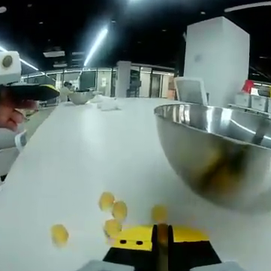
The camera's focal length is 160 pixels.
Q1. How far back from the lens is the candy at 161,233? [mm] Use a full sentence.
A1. The candy at 161,233 sits 102 mm from the camera.

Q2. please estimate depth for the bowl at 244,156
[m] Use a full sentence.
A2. The z-distance from the camera to the bowl at 244,156 is 0.064 m.

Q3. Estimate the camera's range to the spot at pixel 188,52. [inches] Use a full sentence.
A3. The distance from the camera to the spot at pixel 188,52 is 124.5 in.

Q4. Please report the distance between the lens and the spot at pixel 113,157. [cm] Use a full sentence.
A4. The distance from the camera to the spot at pixel 113,157 is 25.6 cm.

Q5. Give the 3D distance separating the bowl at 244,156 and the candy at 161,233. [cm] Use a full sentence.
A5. The Euclidean distance from the bowl at 244,156 to the candy at 161,233 measures 8.3 cm.

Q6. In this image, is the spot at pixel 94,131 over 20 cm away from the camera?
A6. yes

